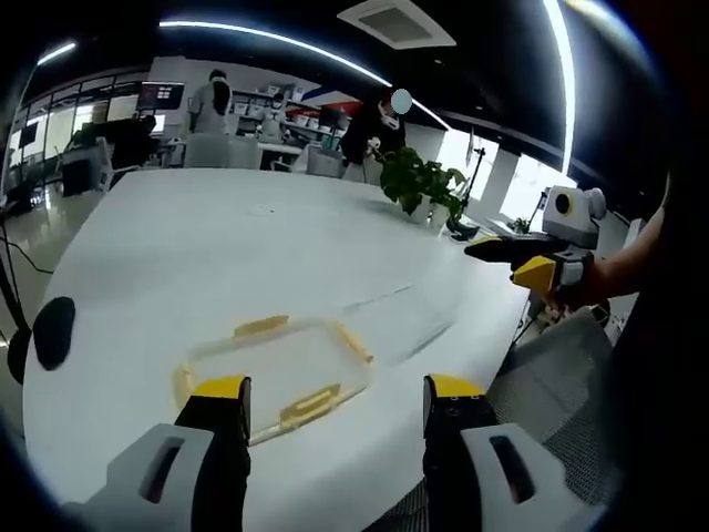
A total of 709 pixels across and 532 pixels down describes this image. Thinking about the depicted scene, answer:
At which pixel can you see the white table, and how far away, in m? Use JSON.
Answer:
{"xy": [222, 244], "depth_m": 0.374}

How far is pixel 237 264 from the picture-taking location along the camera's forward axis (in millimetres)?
339

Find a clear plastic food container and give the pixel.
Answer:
[277,364]

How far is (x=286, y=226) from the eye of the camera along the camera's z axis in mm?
514

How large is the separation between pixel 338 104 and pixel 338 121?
1328mm

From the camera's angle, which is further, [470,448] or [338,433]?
[338,433]

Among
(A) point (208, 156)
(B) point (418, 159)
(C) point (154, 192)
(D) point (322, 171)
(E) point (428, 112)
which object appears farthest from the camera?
(E) point (428, 112)

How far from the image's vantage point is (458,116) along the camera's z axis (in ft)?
15.35

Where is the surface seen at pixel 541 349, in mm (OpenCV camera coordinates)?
(332, 141, 286)

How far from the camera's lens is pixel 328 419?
17.8 centimetres

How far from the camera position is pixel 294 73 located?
4.06 meters

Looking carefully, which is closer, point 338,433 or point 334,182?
point 338,433

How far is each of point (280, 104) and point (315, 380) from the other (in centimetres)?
576.6

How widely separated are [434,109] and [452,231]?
234.31 inches

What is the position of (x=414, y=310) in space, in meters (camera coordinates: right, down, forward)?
(0.108, 0.071, 0.373)

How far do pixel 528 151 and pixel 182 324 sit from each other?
6.75m

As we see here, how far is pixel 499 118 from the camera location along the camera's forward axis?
12.393ft

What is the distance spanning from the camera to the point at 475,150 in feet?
6.90

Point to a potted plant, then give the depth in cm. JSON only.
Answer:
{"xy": [421, 183], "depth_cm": 81.6}

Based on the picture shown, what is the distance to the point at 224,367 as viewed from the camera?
0.19 meters
